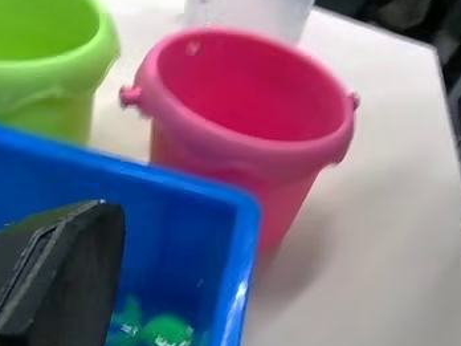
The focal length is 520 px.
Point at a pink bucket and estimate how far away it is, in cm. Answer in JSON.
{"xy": [249, 114], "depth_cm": 32.5}
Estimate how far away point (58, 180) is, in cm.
22.6
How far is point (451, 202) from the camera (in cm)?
42.9
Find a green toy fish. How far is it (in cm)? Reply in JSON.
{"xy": [167, 333], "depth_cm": 24.6}
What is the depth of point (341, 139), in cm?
26.0
